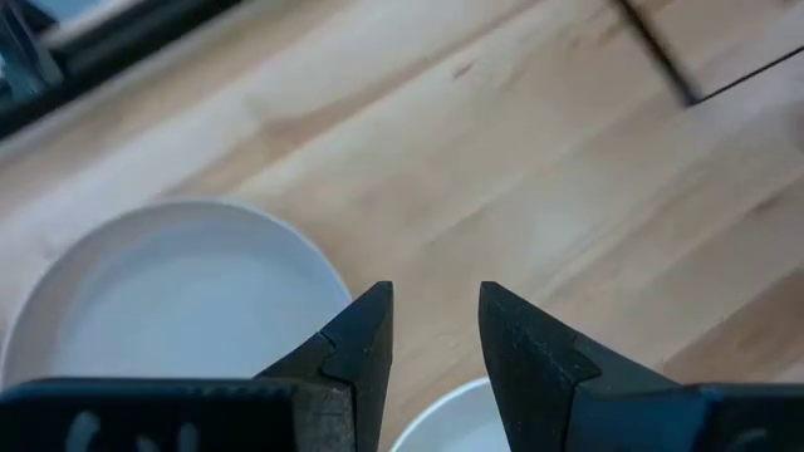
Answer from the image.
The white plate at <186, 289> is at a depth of 232 millimeters.
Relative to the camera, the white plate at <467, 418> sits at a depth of 232 millimeters.
